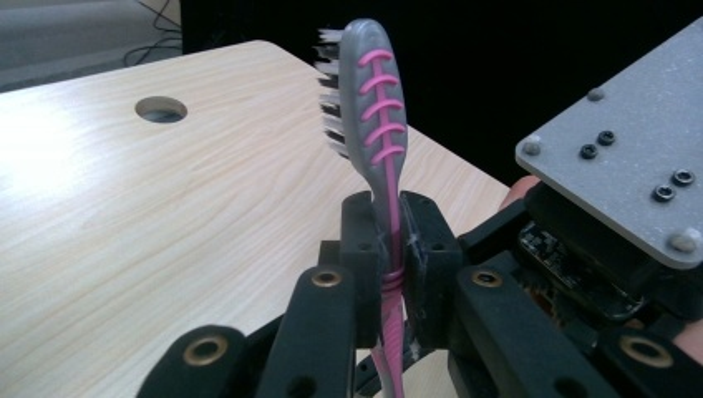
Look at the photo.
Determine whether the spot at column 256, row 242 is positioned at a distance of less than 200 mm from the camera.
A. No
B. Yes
A.
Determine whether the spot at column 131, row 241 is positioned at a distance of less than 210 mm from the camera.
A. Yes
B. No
B.
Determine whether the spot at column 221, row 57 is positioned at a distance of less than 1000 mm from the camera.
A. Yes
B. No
A.
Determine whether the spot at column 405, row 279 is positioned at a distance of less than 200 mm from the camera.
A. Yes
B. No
A.
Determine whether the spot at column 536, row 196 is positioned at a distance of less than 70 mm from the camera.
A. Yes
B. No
B.
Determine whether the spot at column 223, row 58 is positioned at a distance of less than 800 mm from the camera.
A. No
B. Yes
B.
